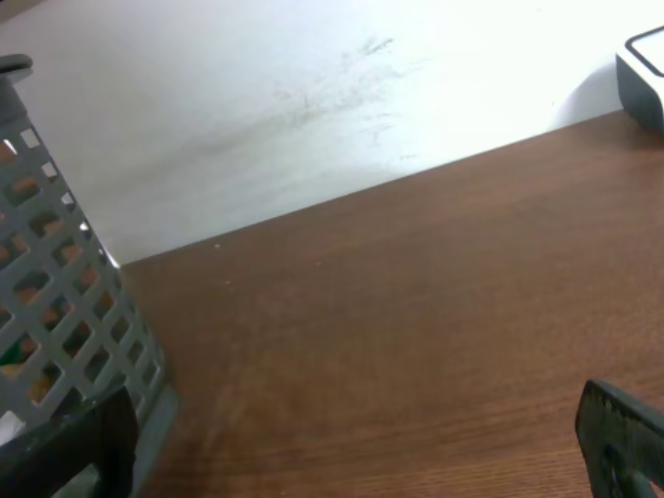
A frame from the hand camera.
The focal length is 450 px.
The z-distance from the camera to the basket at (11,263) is twenty-six centimetres.
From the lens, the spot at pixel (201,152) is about sixty-five centimetres away.
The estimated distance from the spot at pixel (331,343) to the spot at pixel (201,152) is thirty-nine centimetres.
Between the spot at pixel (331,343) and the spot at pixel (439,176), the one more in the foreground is the spot at pixel (331,343).
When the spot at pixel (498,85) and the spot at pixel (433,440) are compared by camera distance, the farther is the spot at pixel (498,85).
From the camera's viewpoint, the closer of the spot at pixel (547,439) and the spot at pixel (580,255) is the spot at pixel (547,439).
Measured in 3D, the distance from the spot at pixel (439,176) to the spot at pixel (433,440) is thirty-eight centimetres.
